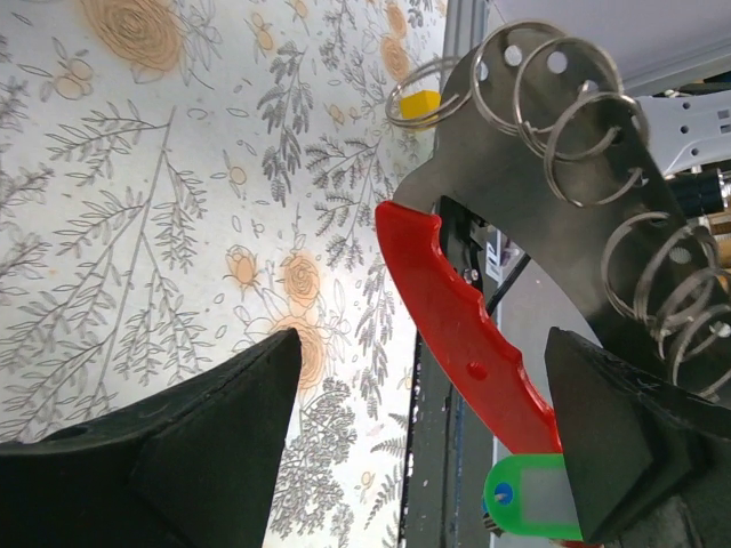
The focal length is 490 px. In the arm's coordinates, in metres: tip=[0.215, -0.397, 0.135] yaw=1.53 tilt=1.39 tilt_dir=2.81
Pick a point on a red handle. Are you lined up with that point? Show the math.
Red handle: at (479, 359)
Going straight down, the gripper lands at: (425, 340)
Gap right in the picture ~ 0.010 m
Gap up in the picture ~ -0.005 m
Picture right, in the arm's axes = (cos(yaw), sin(yaw)) = (cos(1.53), sin(1.53)) = (0.041, 0.999)
Picture up, in the arm's axes = (-sin(yaw), cos(yaw)) = (-0.999, 0.041)
Move = gap right * picture right + gap up * picture up = 0.010 * (0.041, 0.999) + (-0.005) * (-0.999, 0.041) = (0.005, 0.010) m
Target = tip + move = (0.215, -0.397) + (0.005, 0.010) = (0.220, -0.387) m
Length of the move = sqrt(0.005**2 + 0.010**2) = 0.011 m
Lined up (within 0.02 m)? 0.011 < 0.02, so yes
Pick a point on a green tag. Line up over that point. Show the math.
Green tag: at (543, 514)
Going straight down, the gripper lands at: (425, 340)
Gap right in the picture ~ 0.007 m
Gap up in the picture ~ -0.047 m
Picture right, in the arm's axes = (cos(yaw), sin(yaw)) = (cos(1.53), sin(1.53)) = (0.041, 0.999)
Picture up, in the arm's axes = (-sin(yaw), cos(yaw)) = (-0.999, 0.041)
Move = gap right * picture right + gap up * picture up = 0.007 * (0.041, 0.999) + (-0.047) * (-0.999, 0.041) = (0.047, 0.005) m
Target = tip + move = (0.215, -0.397) + (0.047, 0.005) = (0.262, -0.392) m
Length of the move = sqrt(0.047**2 + 0.005**2) = 0.047 m
Lined up before moving (within 0.02 m)? 0.047 >= 0.02, so no
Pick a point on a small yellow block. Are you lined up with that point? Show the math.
Small yellow block: at (411, 111)
Going straight down, the gripper lands at: (425, 340)
Gap right in the picture ~ 0.137 m (measured in the arm's xy plane; from this camera angle, the point appears left of the landing spot)
Gap up in the picture ~ 0.226 m
Picture right, in the arm's axes = (cos(yaw), sin(yaw)) = (cos(1.53), sin(1.53)) = (0.041, 0.999)
Picture up, in the arm's axes = (-sin(yaw), cos(yaw)) = (-0.999, 0.041)
Move = gap right * picture right + gap up * picture up = 0.137 * (0.041, 0.999) + 0.226 * (-0.999, 0.041) = (-0.220, 0.146) m
Target = tip + move = (0.215, -0.397) + (-0.220, 0.146) = (-0.005, -0.251) m
Length of the move = sqrt((-0.220)**2 + 0.146**2) = 0.264 m
Lined up (within 0.02 m)? 0.264 >= 0.02, so no
